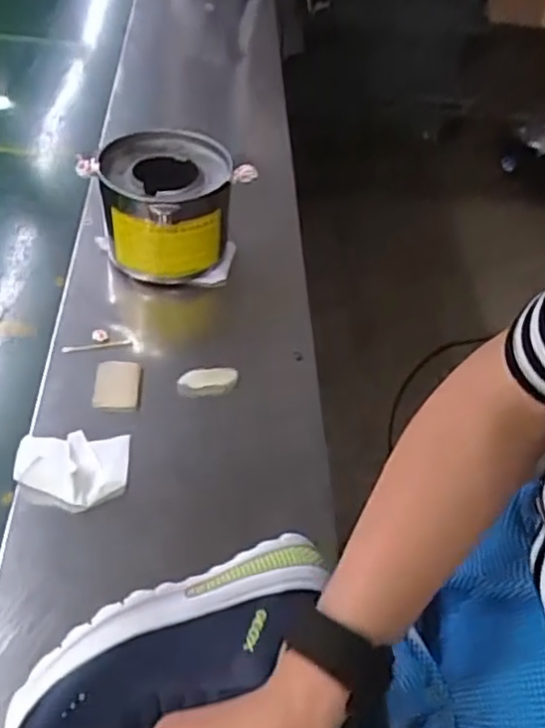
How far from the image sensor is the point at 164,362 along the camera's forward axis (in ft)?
2.208

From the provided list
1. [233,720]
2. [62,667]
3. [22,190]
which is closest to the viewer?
[233,720]

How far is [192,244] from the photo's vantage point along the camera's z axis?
696 millimetres

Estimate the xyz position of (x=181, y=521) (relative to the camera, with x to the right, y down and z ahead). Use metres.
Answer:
(-0.078, 0.136, 0.584)

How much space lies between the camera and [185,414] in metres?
0.641

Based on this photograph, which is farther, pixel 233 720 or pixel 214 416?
pixel 214 416

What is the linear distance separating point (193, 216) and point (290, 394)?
0.202 metres

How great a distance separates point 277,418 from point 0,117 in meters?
0.838

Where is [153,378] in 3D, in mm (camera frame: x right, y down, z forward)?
(-115, 14, 654)

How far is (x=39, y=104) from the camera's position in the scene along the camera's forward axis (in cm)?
116.6

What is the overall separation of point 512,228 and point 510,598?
5.546ft

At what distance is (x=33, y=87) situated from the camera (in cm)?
110.7

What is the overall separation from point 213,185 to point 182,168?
6.0cm

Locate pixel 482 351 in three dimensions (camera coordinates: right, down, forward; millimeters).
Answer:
(118, -7, 378)

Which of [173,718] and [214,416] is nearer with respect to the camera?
[173,718]

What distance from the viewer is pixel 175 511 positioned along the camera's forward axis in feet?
1.933

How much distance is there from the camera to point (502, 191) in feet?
6.296

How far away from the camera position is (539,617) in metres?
0.369

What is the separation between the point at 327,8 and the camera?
1.546 meters

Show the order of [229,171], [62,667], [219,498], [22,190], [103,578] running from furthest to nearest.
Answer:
[22,190] → [229,171] → [219,498] → [103,578] → [62,667]

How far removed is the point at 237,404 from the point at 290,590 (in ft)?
0.755

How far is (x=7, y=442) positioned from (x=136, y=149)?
34.0cm

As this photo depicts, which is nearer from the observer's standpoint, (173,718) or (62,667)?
(173,718)
